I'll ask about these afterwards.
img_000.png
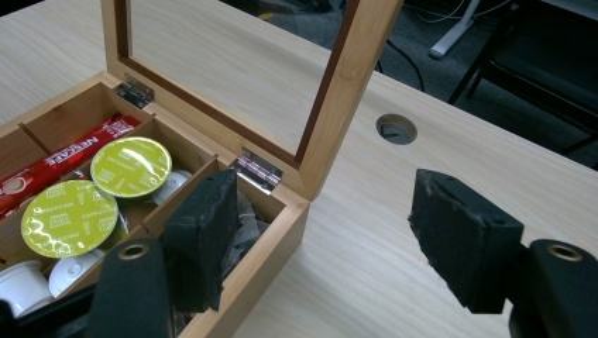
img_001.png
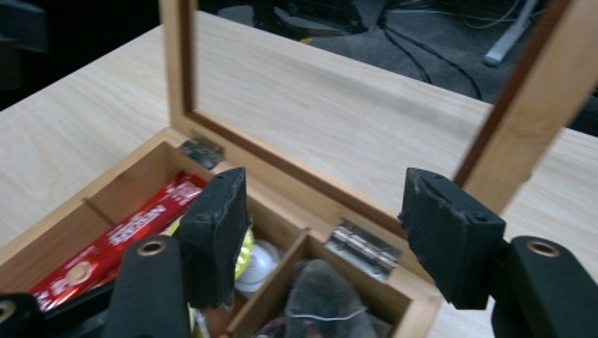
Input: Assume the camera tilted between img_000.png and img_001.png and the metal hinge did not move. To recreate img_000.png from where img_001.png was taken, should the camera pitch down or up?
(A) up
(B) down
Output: (B)
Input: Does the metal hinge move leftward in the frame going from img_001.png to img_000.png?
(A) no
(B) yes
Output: (B)
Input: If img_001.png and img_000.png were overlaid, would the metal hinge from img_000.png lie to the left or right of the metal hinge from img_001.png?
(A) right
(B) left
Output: (B)
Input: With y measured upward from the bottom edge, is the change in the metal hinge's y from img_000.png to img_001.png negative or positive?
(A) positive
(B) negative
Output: (B)
